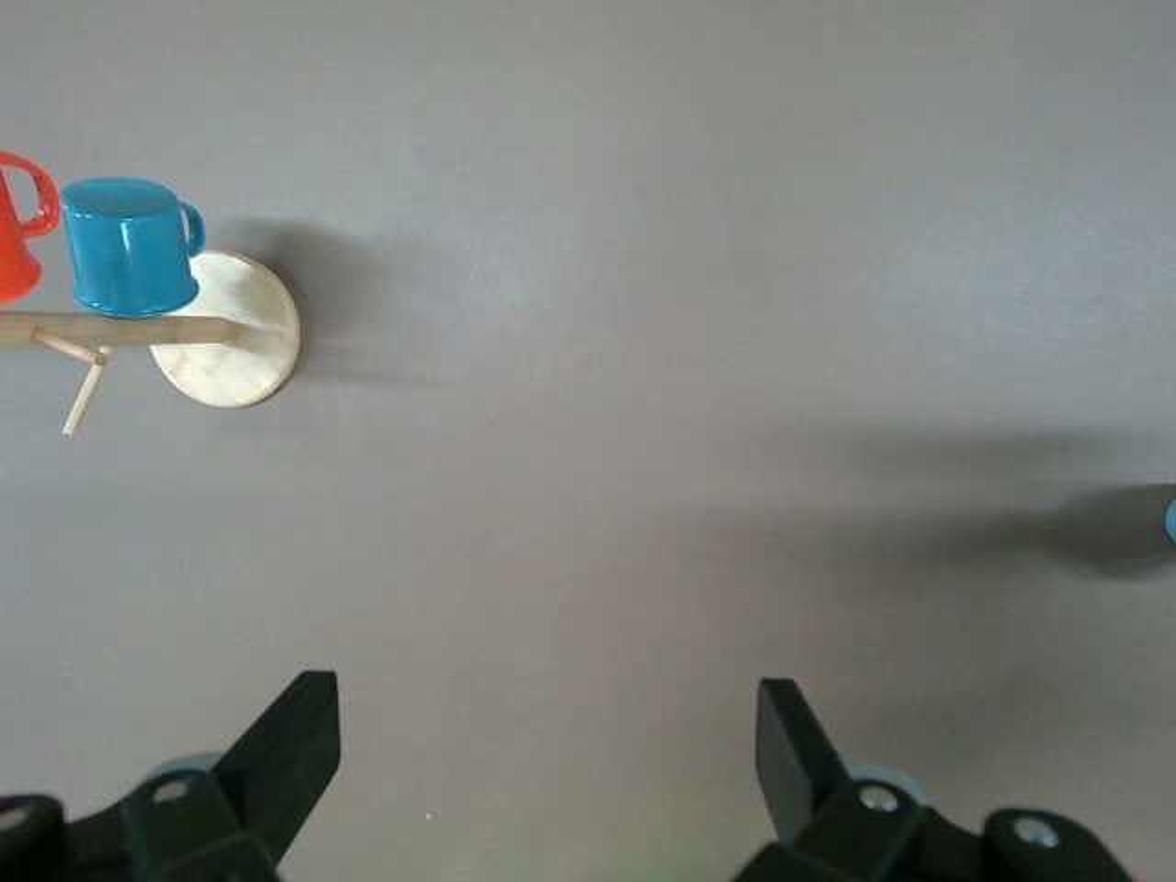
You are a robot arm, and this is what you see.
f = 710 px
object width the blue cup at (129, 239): 8.8 cm.
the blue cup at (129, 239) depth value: 44.0 cm.
